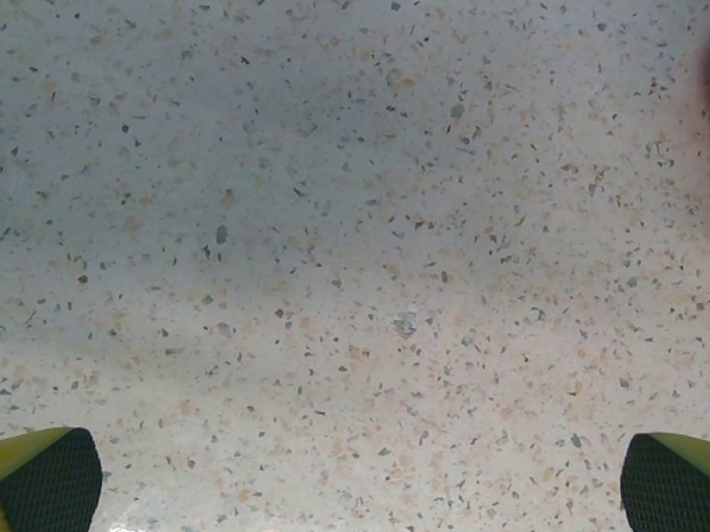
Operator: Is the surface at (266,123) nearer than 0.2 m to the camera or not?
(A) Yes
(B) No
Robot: (A) Yes
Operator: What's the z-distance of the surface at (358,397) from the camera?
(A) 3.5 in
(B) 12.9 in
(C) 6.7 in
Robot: (C) 6.7 in
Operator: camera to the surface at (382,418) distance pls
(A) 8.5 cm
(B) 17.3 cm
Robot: (B) 17.3 cm
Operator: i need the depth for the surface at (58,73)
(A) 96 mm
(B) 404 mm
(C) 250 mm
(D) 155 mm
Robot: (D) 155 mm
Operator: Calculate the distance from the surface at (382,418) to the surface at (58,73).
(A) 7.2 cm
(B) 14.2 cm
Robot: (B) 14.2 cm
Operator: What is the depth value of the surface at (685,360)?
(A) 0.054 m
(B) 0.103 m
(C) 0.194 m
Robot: (C) 0.194 m
